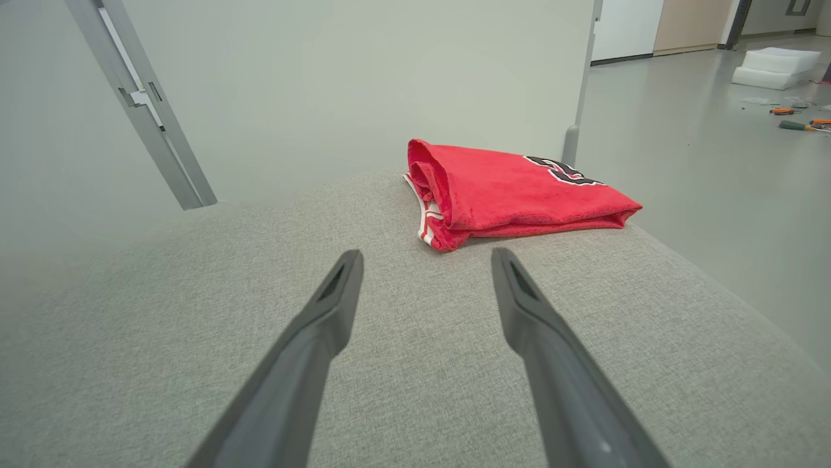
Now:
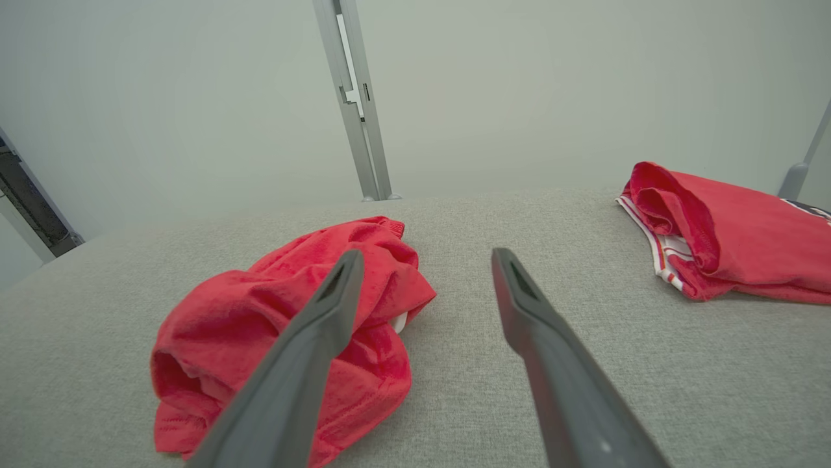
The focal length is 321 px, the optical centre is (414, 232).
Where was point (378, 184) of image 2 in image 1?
[198, 192]
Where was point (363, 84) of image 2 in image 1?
[149, 83]
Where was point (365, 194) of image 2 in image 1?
[182, 203]
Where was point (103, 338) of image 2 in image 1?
out of view
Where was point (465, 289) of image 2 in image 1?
[244, 288]
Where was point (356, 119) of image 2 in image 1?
[151, 124]
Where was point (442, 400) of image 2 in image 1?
[197, 407]
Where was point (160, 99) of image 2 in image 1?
out of view
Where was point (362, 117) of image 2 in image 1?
[158, 121]
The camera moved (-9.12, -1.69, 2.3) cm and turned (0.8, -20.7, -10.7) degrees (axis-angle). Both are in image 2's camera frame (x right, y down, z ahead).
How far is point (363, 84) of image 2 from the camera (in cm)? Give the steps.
In image 1: (149, 83)
Lens distortion: too large to triangulate
Estimated depth ≈ 69.2 cm
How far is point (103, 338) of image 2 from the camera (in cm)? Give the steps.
In image 1: out of view, so can't triangulate
Estimated depth ≈ 29.2 cm
